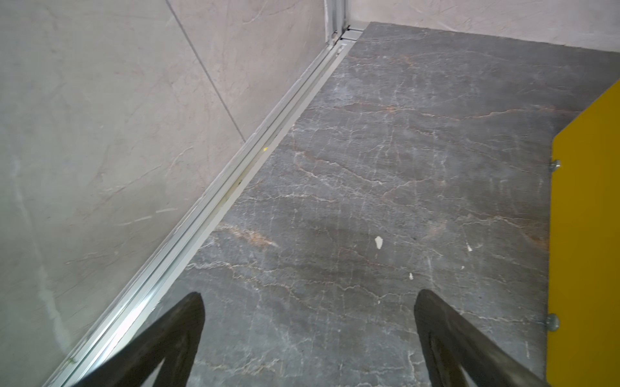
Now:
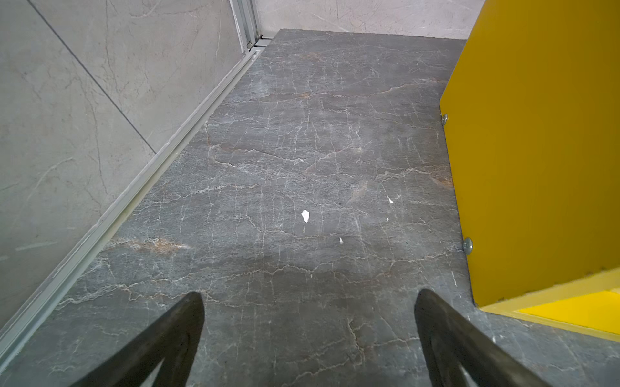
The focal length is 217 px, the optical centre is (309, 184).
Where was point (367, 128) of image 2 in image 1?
[455, 159]
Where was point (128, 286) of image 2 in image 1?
[232, 266]
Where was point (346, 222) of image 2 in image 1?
[418, 259]
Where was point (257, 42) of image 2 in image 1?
[343, 33]
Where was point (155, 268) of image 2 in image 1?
[251, 256]
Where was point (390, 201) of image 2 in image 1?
[469, 249]
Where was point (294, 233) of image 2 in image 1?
[367, 257]
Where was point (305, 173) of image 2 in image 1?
[383, 197]
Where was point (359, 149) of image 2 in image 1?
[443, 182]
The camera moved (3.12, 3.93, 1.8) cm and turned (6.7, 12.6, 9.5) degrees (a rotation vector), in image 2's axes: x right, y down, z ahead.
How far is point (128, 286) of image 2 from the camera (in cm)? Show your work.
In image 1: (232, 266)
Lens distortion: small
With the camera's turn undone = (232, 266) rotated by (-6.7, -12.6, -9.5) degrees = (186, 326)
Disparity in x = 186 - 128 = 58 px
Pixels from centre = 186 - 309 = -123 px
Depth = (focal length · move right - pixels from centre · move ahead) / disparity = (217 · 3.12 - (-123) · 1.8) / 58 = (677.04 - (-221.4)) / 58 = 898.44 / 58 = 15.5 cm
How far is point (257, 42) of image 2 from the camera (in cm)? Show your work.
In image 1: (343, 33)
Lens distortion: small, but non-square pixels can throw off triangulation
Estimated depth ≈ 41.3 cm
